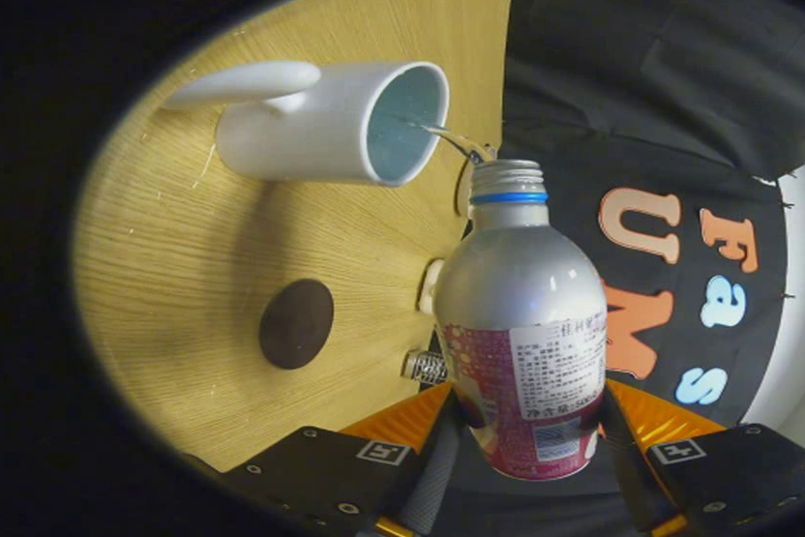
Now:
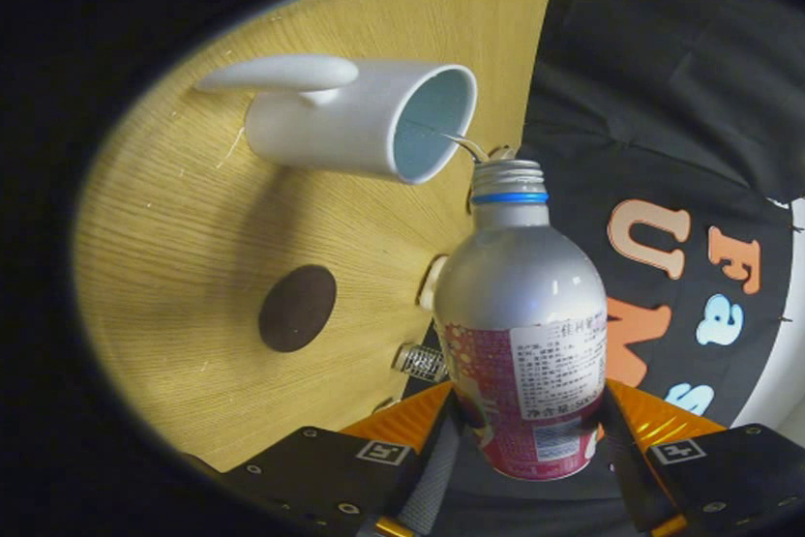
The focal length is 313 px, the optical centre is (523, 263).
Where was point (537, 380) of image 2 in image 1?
moved
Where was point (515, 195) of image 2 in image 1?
moved
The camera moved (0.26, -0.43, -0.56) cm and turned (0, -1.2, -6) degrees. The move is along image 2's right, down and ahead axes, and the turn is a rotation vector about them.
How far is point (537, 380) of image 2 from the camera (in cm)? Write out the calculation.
Same point in image 1: it moved, so can't triangulate
Depth ≈ 9.6 cm
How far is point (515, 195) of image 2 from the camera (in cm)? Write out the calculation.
Same point in image 1: it moved, so can't triangulate
Depth ≈ 10.0 cm
